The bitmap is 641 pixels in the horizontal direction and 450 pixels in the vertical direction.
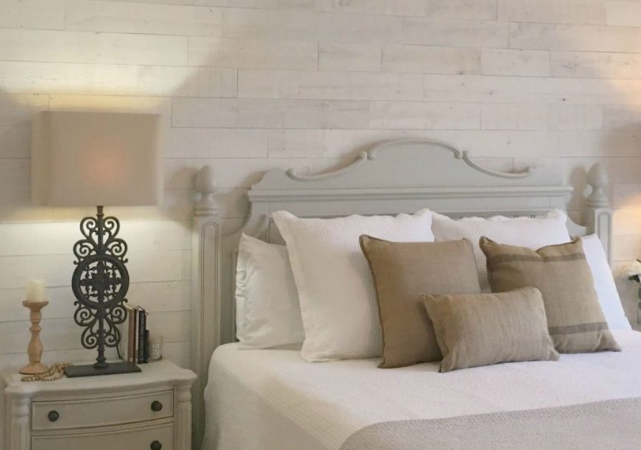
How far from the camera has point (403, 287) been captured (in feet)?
11.1

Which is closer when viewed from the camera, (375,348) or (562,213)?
(375,348)

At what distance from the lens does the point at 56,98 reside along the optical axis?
3.55m

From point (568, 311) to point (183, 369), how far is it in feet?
4.38

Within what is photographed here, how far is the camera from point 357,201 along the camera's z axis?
399cm

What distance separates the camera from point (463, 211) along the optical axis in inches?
165

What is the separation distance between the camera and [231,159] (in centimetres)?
383

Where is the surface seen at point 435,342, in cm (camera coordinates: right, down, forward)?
(37, 38, 335)

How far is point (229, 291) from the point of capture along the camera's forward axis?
12.6ft

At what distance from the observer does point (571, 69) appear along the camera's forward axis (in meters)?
4.43

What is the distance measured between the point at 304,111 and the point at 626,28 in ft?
5.07

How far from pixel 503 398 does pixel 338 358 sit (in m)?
0.67

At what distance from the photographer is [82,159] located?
330 cm

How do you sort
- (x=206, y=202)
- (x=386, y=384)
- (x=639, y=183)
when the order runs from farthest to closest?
(x=639, y=183), (x=206, y=202), (x=386, y=384)

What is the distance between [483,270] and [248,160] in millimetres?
957

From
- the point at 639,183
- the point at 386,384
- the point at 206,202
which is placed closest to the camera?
the point at 386,384

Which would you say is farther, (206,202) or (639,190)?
(639,190)

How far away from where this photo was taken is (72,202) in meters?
3.31

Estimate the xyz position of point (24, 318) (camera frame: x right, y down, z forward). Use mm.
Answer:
(-1050, 332, 3560)

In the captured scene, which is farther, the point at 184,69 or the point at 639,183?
the point at 639,183

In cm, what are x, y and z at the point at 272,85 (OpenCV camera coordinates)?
(-18, -53, 389)

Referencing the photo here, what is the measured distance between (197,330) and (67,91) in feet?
3.26

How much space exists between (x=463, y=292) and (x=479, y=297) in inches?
4.5
